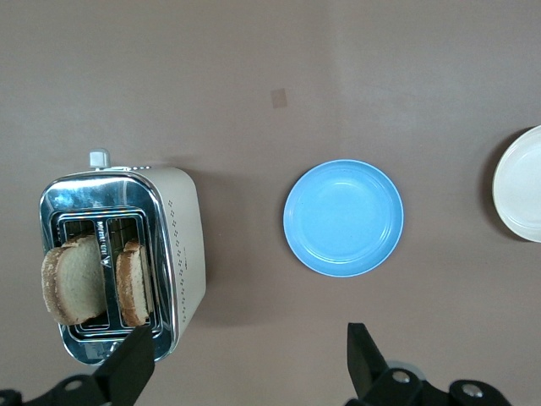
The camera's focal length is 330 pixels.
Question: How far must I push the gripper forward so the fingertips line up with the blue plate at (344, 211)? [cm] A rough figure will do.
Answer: Approx. 40 centimetres

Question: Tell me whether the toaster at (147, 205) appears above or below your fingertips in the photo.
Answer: Above

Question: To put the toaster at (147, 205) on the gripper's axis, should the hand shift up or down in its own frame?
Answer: Up

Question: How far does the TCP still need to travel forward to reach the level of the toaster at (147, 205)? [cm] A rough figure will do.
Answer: Approx. 22 centimetres

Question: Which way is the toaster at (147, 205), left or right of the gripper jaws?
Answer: Left

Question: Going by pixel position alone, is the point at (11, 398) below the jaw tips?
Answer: Yes

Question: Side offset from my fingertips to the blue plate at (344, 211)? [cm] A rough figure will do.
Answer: Right 13 centimetres

